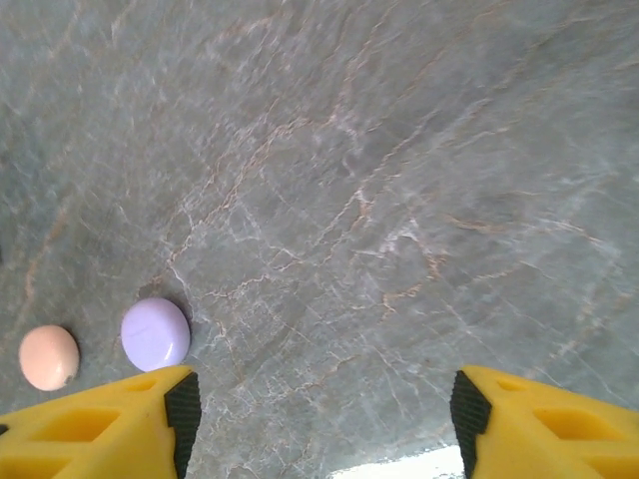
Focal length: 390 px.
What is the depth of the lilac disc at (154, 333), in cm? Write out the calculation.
Physical size ~ 4.6 cm
Endpoints: (121, 341), (188, 325)
Size in the image = sqrt((188 - 121)**2 + (341 - 325)**2) = 69 px
Depth = focal length * physical size / size in the image = 390 * 4.6 / 69 = 26.0 cm
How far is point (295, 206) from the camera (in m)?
0.23
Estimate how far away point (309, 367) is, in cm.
22.7
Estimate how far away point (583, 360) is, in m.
0.17
